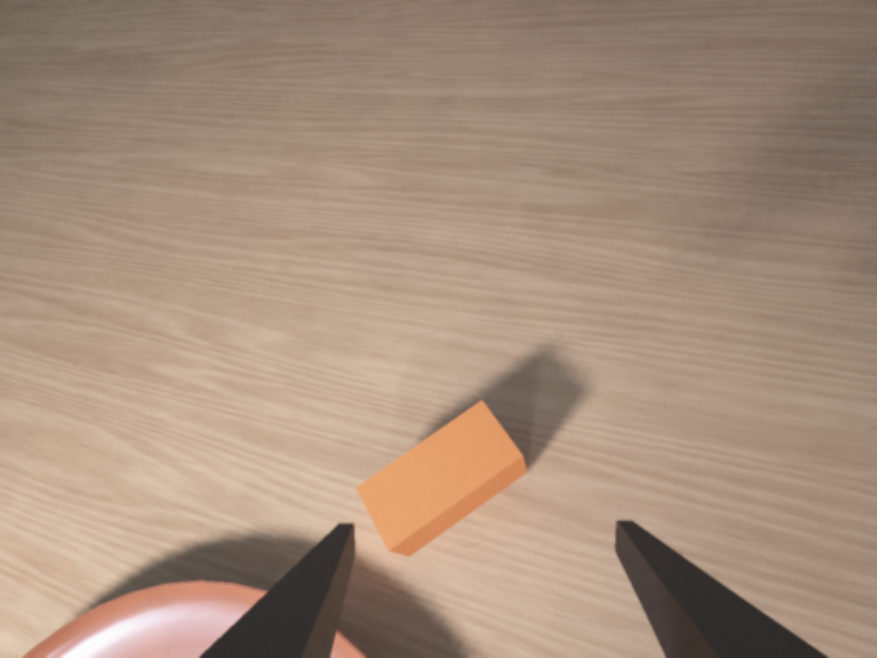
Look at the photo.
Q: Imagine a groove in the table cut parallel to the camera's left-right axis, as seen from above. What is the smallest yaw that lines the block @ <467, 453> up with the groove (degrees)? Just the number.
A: 32
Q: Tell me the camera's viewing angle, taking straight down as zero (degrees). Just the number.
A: 30
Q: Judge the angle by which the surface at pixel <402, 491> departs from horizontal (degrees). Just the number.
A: 0
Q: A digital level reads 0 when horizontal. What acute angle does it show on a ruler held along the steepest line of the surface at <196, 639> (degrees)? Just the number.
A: 16
